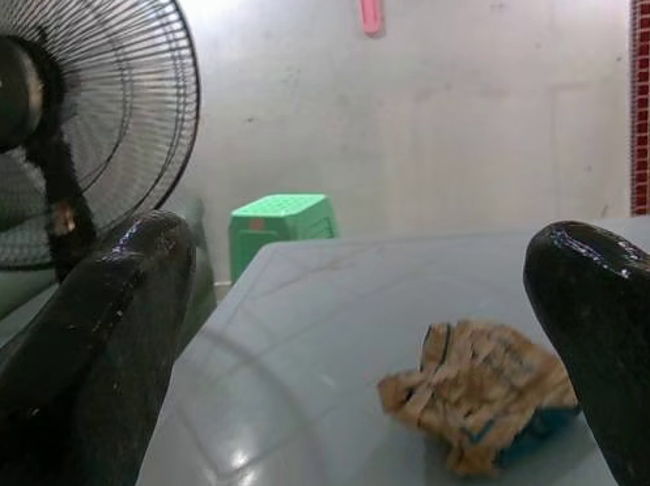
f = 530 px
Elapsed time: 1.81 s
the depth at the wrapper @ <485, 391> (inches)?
13.0 inches

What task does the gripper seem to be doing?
It seems to be reaching to pick up the crumpled item on the table.

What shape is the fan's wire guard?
Round

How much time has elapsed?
The elapsed time is 1.81 s.

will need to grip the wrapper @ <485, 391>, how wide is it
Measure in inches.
3.9 inches

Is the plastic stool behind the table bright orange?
No, it's green.

